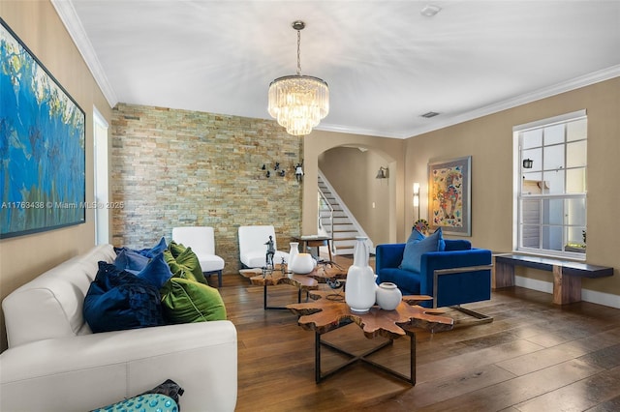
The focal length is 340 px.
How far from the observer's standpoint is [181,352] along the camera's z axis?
5.04 feet

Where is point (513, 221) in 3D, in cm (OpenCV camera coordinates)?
(310, 24, 513)

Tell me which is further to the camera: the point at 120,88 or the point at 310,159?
the point at 310,159

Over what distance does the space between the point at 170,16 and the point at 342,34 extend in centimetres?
152

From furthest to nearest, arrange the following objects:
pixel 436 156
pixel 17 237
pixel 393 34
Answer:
pixel 436 156 → pixel 393 34 → pixel 17 237

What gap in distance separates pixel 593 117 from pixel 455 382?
394 cm

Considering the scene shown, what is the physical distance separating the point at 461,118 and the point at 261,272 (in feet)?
14.9

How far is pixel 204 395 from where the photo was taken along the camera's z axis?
157 cm

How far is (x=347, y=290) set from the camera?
7.50ft

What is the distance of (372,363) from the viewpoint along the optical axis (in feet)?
8.28

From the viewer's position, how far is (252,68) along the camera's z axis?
3.96m

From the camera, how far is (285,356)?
2697 millimetres

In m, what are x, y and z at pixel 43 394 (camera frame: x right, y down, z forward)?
(-1.05, 0.74, 1.32)

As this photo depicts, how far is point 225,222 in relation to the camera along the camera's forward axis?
5934 millimetres

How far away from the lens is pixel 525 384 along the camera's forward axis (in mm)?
2273

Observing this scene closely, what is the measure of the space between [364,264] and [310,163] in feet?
14.7

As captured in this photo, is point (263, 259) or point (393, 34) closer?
point (393, 34)

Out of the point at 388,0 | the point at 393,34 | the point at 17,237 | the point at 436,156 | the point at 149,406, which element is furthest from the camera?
the point at 436,156

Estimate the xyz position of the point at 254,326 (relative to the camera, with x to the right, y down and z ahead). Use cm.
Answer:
(-56, 121, 338)

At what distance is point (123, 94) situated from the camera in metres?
4.85

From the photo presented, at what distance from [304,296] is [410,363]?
7.21 feet

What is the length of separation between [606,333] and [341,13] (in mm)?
3799
